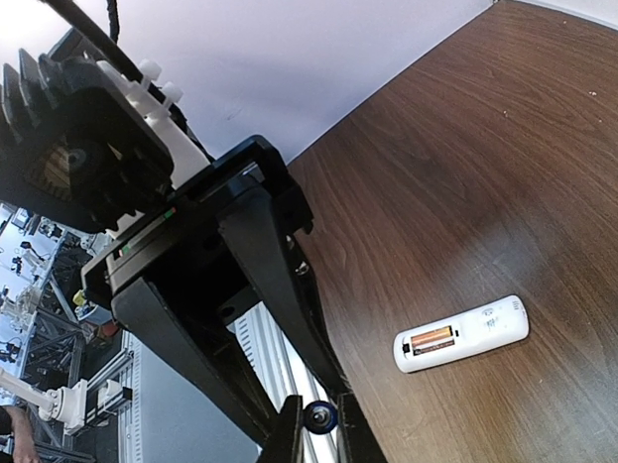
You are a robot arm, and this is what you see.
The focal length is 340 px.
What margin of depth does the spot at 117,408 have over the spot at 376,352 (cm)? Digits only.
28.0
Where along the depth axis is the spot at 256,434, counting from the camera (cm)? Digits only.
9.2
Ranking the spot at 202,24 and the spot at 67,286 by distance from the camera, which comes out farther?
spot at 67,286
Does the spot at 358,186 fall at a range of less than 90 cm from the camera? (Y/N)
Y
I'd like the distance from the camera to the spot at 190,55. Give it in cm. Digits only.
55.0
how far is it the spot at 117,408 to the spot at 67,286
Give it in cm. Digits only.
308.3
